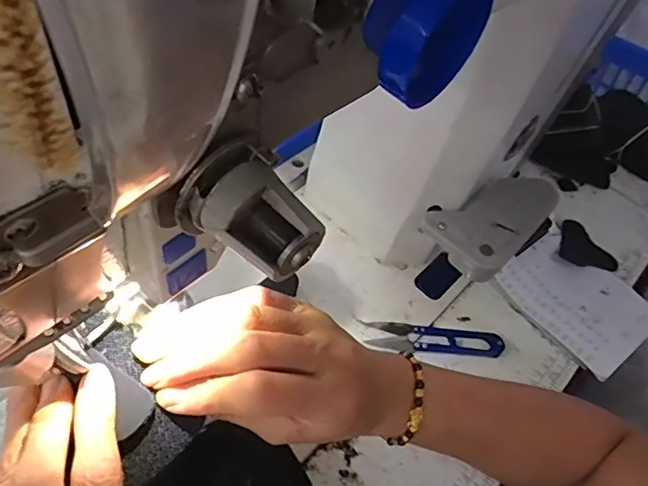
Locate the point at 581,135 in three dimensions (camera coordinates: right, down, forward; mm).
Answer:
(269, -112, 553)

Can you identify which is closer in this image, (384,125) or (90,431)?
(90,431)

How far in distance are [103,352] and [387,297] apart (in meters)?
0.28

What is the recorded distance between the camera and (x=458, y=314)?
47.3 cm

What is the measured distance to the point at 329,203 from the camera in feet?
1.62

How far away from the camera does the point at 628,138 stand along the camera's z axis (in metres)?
0.54

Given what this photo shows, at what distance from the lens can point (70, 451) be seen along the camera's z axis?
20.4 cm

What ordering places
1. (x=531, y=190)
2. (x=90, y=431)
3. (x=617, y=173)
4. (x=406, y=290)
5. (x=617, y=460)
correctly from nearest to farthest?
(x=90, y=431) < (x=617, y=460) < (x=531, y=190) < (x=406, y=290) < (x=617, y=173)

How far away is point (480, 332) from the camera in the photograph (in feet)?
1.50

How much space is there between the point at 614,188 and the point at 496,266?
253 mm

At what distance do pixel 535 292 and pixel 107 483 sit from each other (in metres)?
0.39

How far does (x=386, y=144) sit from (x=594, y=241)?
25.1 cm

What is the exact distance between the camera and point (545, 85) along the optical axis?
0.52 meters

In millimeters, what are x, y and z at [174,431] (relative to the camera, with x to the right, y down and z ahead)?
(-61, 77, 228)

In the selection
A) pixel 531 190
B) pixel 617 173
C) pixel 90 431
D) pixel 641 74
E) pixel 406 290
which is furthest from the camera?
pixel 641 74

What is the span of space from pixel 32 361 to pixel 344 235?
1.054 feet

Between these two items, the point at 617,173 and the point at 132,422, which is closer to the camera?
the point at 132,422

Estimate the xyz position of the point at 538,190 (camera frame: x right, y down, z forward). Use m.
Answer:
(0.174, -0.042, 0.431)

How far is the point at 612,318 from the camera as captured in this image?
0.46 meters

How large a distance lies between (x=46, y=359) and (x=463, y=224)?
0.961 ft

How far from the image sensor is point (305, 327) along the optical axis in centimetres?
24.5

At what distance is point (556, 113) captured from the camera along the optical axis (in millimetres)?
541

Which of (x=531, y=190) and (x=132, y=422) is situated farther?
(x=531, y=190)
